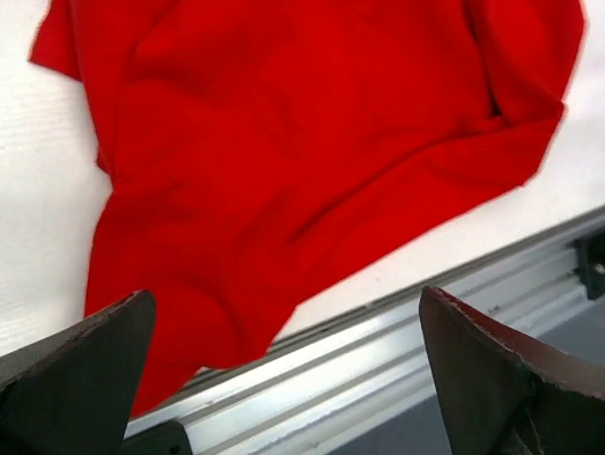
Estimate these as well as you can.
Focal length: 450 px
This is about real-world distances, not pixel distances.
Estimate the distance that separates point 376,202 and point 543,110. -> About 157 millimetres
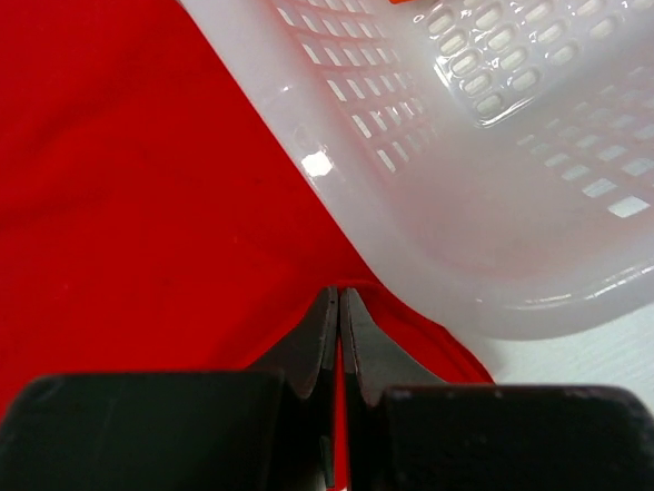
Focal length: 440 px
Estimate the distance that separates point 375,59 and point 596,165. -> About 77 millimetres
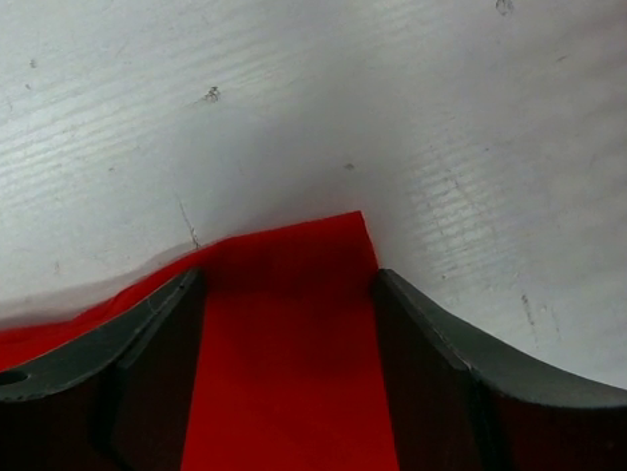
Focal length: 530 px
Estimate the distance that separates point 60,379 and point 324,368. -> About 98 millimetres
